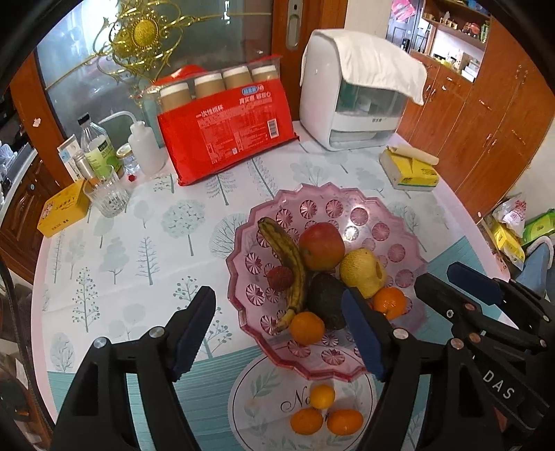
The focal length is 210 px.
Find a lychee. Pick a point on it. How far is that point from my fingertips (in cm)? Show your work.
Where the fingertips would meet: pixel (275, 291), depth ≈ 13.1 cm
Lychee: pixel (278, 279), depth ≈ 26.2 cm
Forward = object depth - fingertip depth = 26.2 - 13.1 = 13.1 cm
Right of the fingertips ≈ 0.3 cm
Down from the fingertips ≈ 2.0 cm
Distance = √(forward² + right² + down²) = √(13.1² + 0.3² + 2.0²) = 13.3 cm
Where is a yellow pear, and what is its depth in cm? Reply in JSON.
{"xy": [361, 272], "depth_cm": 24.7}
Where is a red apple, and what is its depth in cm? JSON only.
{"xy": [321, 246], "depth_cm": 27.6}
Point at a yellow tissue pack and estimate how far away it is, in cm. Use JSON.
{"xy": [409, 170], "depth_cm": 39.4}
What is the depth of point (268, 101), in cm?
38.0
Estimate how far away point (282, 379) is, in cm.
23.5
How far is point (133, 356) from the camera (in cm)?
6.1
